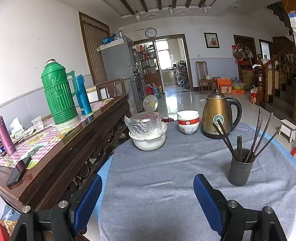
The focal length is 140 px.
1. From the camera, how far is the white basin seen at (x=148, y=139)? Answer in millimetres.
That's 602 millimetres.
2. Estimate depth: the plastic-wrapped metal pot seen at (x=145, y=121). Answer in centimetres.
Roughly 60.4 centimetres.
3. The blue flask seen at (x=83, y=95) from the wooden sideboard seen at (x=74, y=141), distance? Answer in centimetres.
Straight line: 35.4 centimetres.
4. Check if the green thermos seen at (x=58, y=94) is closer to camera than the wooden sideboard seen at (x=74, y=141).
No.
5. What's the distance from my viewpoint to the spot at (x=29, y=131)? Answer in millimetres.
Estimated at 684 millimetres.
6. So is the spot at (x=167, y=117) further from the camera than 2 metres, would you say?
Yes.
